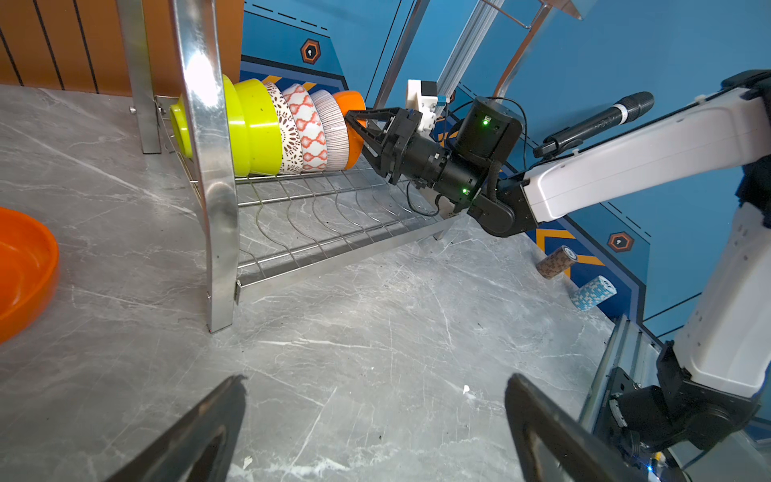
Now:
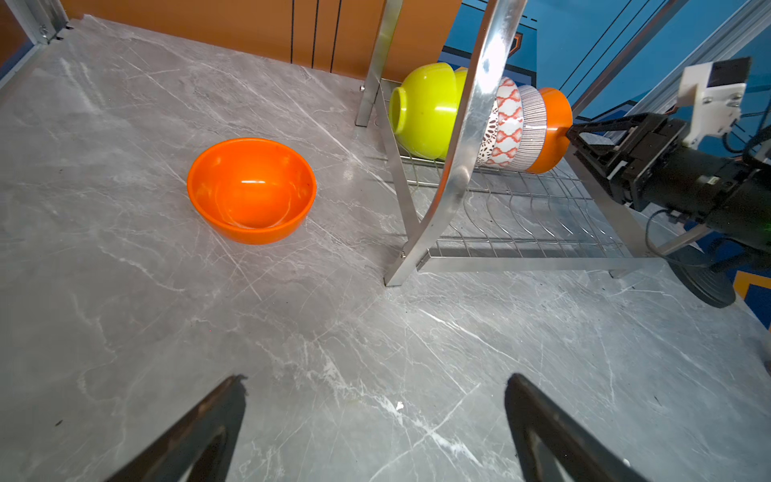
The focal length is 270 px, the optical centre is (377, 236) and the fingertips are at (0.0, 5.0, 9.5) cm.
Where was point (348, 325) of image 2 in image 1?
[161, 403]
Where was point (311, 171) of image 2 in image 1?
[45, 229]
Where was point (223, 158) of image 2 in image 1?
out of view
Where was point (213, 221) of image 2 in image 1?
out of view
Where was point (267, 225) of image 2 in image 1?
out of view
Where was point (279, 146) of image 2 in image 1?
out of view
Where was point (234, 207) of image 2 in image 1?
out of view
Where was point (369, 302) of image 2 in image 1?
[190, 361]
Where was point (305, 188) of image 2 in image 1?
[43, 254]
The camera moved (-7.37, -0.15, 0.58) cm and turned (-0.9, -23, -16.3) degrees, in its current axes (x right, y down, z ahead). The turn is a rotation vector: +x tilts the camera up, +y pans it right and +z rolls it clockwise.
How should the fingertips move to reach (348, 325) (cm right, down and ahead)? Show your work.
Match in image 1: (161, 403)
Lens distortion: small
Without the rotation = (161, 403) rotated by (0.9, 23, 16.3) degrees = (274, 324)
Shift in x = 274 − 348 = -74 px
Pixels from centre = 274 − 377 = -103 px
Depth = (focal length × move right − pixels from centre × move ahead) ÷ shift = (270 × (-7.37) − (-103) × 0.58) ÷ (-74) = (-1989.9 − (-59.74)) ÷ (-74) = -1930.16 ÷ (-74) = 26.1 cm
Right of the camera ≈ -2.8 cm
Down from the camera ≈ 8.1 cm
Offset = (right, down, depth) − fingertips = (-2.8, 8.1, 26.1) − (0.0, 5.0, 9.5) = (-2.8, 3.1, 16.6) cm
Between the fingers? no
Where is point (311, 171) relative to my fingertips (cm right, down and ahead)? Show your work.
Match in image 1: (45, 229)
Lens distortion: small
Without the rotation = (45, 229) rotated by (0.9, 23, 16.3) degrees = (243, 173)
Shift in x = 243 − 311 = -68 px
Pixels from centre = 243 − 377 = -134 px
Depth = (focal length × move right − pixels from centre × move ahead) ÷ shift = (270 × (-7.37) − (-134) × 0.58) ÷ (-68) = (-1989.9 − (-77.72)) ÷ (-68) = -1912.18 ÷ (-68) = 28.1 cm
Right of the camera ≈ -6.9 cm
Down from the camera ≈ -6.3 cm
Offset = (right, down, depth) − fingertips = (-6.9, -6.3, 28.1) − (0.0, 5.0, 9.5) = (-6.9, -11.3, 18.6) cm
Between the fingers? no
